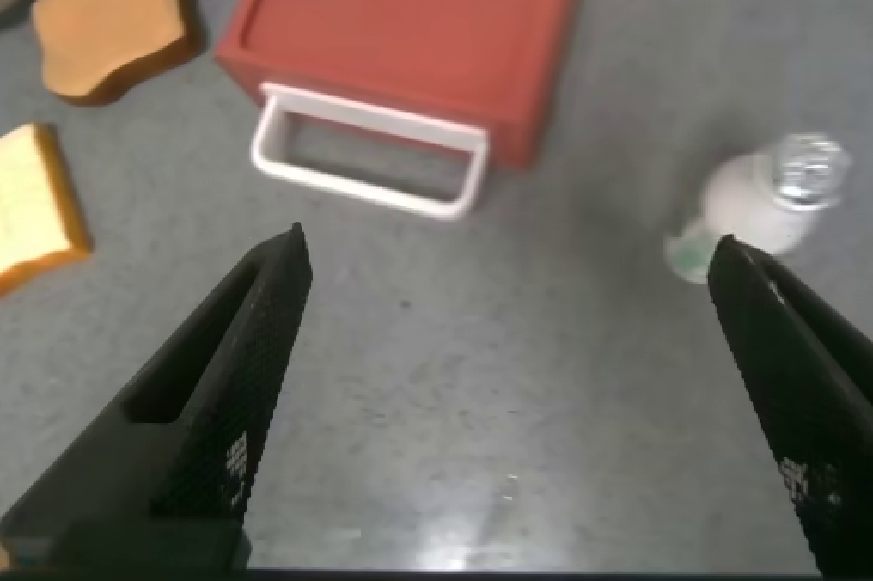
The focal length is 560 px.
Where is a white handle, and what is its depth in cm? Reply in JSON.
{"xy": [289, 100], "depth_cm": 35.8}
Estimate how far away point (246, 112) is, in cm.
41.3
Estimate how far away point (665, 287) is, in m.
0.36
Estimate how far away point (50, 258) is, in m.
0.39
